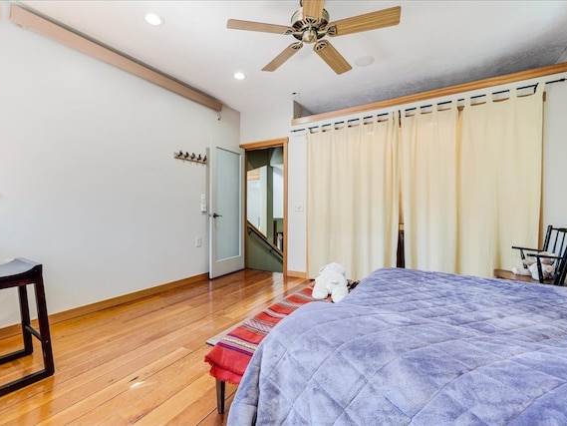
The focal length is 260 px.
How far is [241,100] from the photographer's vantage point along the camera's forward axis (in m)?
3.90

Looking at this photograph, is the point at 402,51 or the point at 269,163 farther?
the point at 269,163

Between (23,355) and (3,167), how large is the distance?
4.74 ft

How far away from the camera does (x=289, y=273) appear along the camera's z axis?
13.3 feet

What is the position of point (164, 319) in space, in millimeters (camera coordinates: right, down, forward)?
(-1117, 1001, 2382)

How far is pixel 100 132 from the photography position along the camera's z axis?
101 inches

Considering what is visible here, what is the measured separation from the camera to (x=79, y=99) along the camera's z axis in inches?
94.8

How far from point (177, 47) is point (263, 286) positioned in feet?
9.63

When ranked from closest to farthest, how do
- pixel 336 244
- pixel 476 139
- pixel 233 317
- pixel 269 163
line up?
pixel 233 317 → pixel 476 139 → pixel 336 244 → pixel 269 163

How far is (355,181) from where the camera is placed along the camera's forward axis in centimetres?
360

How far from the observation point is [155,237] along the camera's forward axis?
3.11m

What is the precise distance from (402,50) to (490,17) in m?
0.70

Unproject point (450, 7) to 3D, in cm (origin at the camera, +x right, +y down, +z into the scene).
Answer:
(135, -166, 217)

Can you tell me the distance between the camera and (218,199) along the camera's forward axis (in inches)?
157

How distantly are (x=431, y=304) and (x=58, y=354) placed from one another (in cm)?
242

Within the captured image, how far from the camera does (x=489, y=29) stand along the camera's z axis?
2.46m

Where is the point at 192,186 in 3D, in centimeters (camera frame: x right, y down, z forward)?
(-127, -38, 357)

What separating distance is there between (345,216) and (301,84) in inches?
73.7

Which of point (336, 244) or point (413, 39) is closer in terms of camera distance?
point (413, 39)

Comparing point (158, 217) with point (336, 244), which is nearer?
point (158, 217)

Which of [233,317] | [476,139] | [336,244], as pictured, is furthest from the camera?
[336,244]

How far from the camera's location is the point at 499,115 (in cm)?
290

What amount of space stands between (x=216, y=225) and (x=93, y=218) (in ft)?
5.42
